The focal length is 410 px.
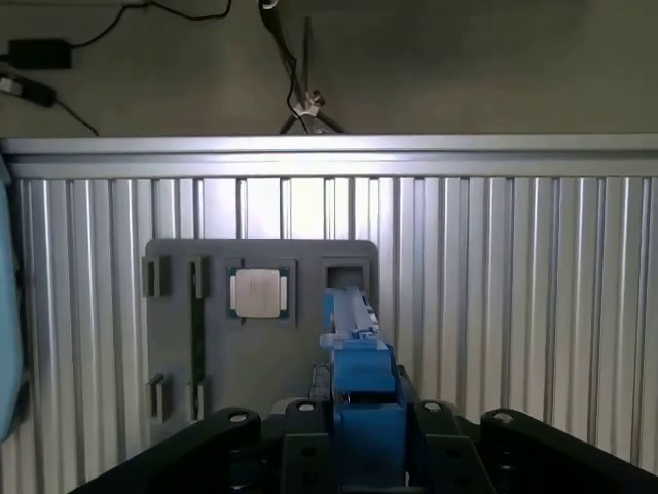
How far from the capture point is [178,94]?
1169 millimetres

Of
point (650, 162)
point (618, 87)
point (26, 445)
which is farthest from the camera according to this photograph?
point (618, 87)

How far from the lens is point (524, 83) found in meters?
1.142

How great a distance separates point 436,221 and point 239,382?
22.8 cm

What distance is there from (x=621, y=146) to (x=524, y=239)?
0.376 ft

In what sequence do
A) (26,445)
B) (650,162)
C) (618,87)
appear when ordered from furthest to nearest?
(618,87) → (26,445) → (650,162)

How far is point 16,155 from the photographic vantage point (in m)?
0.364

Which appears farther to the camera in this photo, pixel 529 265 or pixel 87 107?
pixel 87 107

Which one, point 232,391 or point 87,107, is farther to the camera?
point 87,107

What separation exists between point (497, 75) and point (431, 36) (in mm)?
218

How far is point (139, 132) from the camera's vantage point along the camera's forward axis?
3.864ft

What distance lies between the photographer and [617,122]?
3.734 feet

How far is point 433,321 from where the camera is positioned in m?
0.360

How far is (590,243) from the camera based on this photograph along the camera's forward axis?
1.162 feet

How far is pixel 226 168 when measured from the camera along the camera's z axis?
358 millimetres

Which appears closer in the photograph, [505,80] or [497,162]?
[497,162]

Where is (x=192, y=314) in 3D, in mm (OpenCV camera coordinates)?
(-113, 52, 337)

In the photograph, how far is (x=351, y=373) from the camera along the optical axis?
117 millimetres

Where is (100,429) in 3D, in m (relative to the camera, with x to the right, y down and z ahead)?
(-0.213, 0.166, 0.374)

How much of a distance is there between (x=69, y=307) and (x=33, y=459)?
15.0cm

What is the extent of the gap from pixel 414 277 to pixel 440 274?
2.3cm

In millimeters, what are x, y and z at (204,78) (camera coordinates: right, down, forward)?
(-360, -501, 1165)

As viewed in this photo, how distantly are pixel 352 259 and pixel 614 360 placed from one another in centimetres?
25.2
